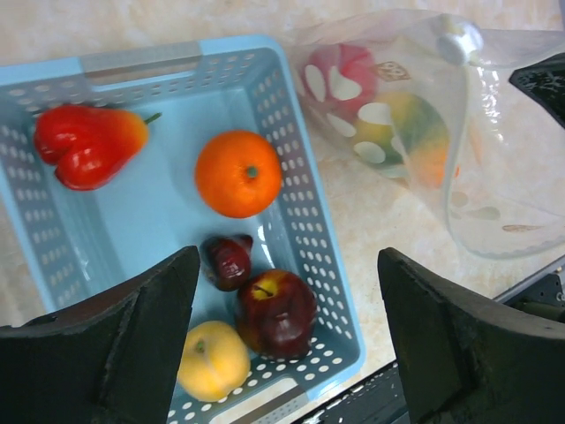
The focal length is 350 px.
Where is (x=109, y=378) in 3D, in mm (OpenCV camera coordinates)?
(-40, 38, 78)

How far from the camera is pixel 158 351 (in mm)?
105

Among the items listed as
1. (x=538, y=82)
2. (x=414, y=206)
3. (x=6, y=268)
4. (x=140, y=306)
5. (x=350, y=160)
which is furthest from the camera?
(x=414, y=206)

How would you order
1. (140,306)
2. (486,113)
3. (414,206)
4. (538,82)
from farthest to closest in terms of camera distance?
1. (486,113)
2. (414,206)
3. (538,82)
4. (140,306)

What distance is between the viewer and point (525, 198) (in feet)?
1.699

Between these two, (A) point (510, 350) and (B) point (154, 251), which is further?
(B) point (154, 251)

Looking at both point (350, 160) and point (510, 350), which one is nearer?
point (510, 350)

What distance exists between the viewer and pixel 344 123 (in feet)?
1.021

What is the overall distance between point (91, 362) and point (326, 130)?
0.320 m

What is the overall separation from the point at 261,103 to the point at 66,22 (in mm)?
176

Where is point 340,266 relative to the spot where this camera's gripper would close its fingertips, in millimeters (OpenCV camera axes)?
(44, 27, 144)

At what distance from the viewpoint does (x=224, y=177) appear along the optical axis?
28.0 centimetres

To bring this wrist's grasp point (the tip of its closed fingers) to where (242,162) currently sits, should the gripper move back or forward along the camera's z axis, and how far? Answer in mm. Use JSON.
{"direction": "forward", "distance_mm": 134}

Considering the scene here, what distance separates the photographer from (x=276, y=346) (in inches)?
11.48

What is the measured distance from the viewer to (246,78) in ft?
1.058

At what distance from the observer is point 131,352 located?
3.45 inches

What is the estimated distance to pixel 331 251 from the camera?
296 millimetres

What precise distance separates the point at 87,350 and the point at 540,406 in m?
0.084

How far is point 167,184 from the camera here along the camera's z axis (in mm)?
317

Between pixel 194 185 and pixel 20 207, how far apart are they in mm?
140

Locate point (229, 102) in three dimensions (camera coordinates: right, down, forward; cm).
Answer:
(-5.6, -10.8, 33.9)

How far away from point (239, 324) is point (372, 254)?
18.5 cm

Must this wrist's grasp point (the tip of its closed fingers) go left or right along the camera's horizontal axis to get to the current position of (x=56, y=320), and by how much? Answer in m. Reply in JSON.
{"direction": "left", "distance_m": 0.051}

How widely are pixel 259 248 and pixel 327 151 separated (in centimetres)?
13.1

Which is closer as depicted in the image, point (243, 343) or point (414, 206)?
point (243, 343)

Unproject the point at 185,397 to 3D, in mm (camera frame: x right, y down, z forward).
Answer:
(-92, 168, 311)

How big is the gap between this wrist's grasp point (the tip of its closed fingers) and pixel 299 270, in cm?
21.4
